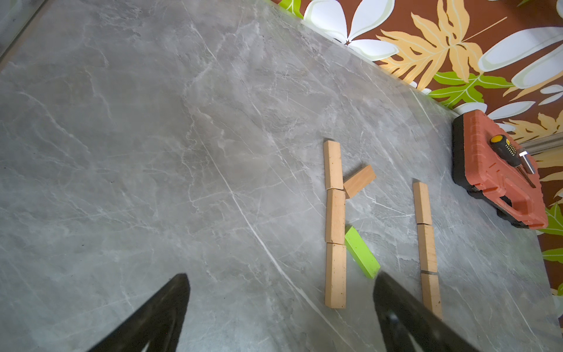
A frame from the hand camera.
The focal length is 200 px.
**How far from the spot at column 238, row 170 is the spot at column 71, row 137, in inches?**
7.0 inches

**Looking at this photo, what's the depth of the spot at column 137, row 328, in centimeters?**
6.4 centimeters

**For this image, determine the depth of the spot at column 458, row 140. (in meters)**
0.486 meters

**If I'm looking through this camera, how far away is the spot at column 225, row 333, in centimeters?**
21.7 centimeters

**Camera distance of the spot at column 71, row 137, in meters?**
0.207 meters

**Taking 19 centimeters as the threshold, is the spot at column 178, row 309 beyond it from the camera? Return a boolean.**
false

